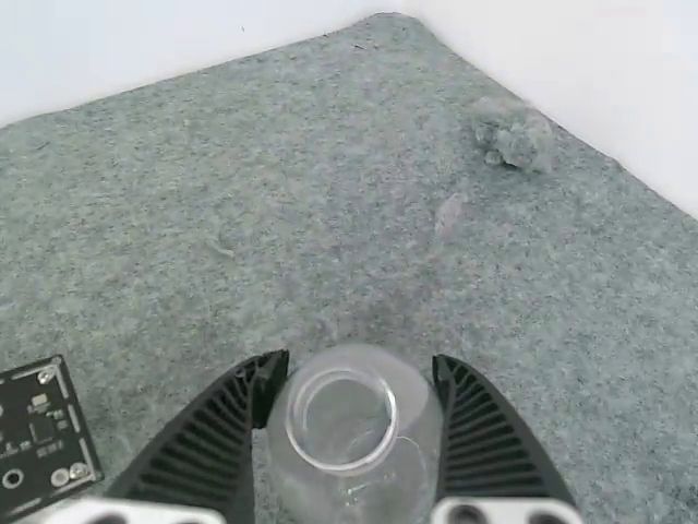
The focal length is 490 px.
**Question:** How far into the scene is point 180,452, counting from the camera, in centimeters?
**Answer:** Around 8.9 centimeters.

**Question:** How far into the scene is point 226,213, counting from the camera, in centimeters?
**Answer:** Around 35.6 centimeters.

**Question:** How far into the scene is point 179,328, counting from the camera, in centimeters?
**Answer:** Around 29.9 centimeters.

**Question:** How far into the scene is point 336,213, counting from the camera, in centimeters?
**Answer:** Around 36.5 centimeters.

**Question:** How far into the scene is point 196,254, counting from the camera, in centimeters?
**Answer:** Around 33.3 centimeters.

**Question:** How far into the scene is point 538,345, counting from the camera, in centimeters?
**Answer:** Around 31.4 centimeters.

